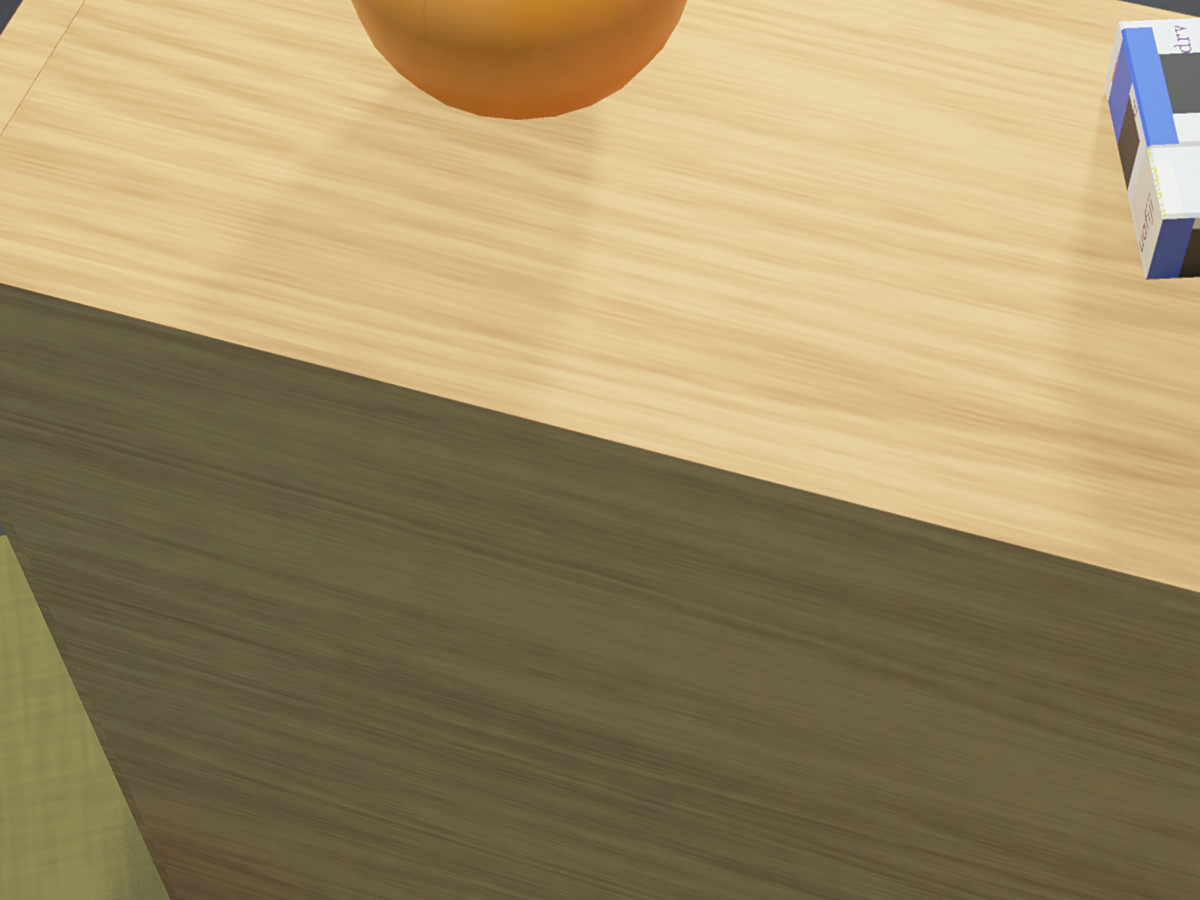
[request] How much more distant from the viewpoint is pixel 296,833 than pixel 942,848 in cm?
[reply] 14.6
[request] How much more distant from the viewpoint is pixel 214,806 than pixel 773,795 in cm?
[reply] 14.3
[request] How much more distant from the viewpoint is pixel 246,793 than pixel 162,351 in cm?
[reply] 21.2
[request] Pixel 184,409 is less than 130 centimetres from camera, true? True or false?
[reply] true
